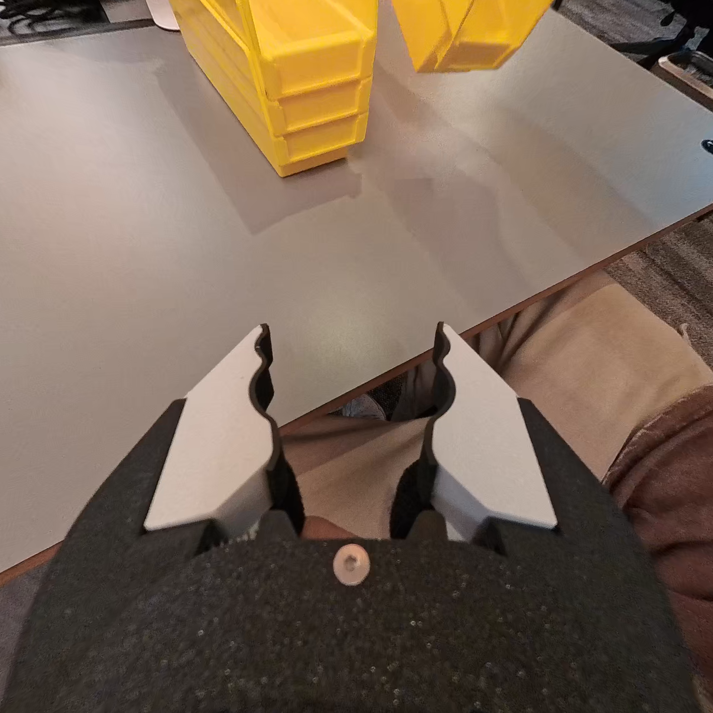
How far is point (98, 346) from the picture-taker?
22.3 cm

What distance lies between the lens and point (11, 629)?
42.6cm

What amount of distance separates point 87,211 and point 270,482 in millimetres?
342

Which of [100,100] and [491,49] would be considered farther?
[100,100]

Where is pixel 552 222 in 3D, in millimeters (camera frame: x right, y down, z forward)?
(205, -140, 313)

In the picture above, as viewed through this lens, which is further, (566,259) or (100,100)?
(100,100)

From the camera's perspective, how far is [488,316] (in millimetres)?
260

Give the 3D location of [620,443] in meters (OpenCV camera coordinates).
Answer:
(0.232, 0.077, 0.263)

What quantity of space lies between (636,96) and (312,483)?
0.670m

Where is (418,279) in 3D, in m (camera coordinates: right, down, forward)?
(0.056, -0.069, 0.271)

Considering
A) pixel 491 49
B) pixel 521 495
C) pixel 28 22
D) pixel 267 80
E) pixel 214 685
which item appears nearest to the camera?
pixel 214 685

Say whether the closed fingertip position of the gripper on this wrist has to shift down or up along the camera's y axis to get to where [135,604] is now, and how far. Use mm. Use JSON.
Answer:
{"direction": "down", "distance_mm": 53}

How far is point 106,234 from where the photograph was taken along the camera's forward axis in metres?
0.264

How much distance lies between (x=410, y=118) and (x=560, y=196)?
0.200 m

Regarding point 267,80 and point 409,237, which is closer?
point 267,80

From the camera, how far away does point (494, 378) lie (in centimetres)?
9.9

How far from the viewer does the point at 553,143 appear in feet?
1.208

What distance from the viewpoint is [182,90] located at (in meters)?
0.355

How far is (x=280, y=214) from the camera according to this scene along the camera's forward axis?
289 mm

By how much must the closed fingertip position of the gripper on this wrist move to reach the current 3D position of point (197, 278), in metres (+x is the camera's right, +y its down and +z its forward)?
(-0.135, -0.051, 0.100)

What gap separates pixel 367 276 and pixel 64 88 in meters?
0.419

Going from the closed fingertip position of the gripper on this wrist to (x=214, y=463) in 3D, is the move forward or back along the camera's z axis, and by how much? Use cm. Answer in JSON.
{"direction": "back", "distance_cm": 8.2}

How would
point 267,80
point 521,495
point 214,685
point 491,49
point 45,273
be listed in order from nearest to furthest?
point 214,685 → point 521,495 → point 267,80 → point 45,273 → point 491,49

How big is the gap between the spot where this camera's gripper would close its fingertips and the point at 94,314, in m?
0.220

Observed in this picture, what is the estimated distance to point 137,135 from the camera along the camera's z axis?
317mm

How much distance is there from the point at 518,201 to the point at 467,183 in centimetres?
5.8

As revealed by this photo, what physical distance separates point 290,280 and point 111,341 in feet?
0.466
